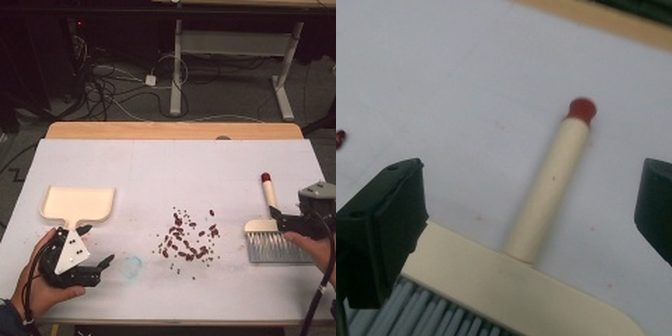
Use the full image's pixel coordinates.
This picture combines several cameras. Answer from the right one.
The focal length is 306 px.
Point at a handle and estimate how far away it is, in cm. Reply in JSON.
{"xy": [550, 188], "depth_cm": 20.4}
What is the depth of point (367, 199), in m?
0.071
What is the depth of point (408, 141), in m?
0.223
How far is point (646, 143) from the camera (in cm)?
24.8
